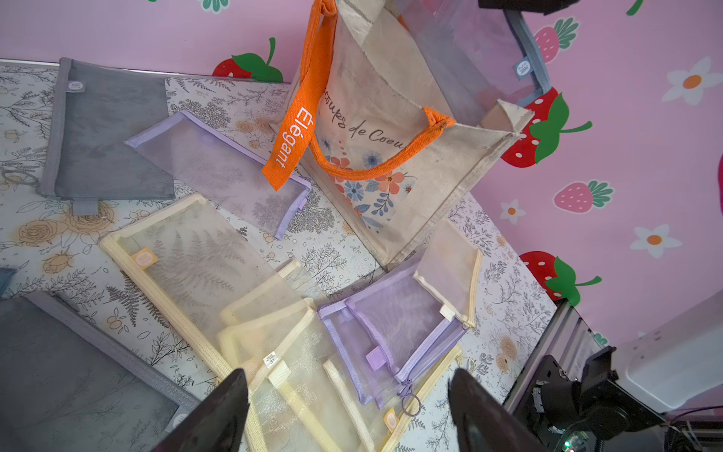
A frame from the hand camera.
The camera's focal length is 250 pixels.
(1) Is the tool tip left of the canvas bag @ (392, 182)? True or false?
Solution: true
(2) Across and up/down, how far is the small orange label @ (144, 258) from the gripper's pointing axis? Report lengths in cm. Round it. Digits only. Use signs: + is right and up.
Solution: -24, -6
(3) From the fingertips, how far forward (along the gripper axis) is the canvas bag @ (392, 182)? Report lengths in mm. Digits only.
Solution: 269
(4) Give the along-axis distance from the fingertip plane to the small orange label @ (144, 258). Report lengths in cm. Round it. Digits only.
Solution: 18
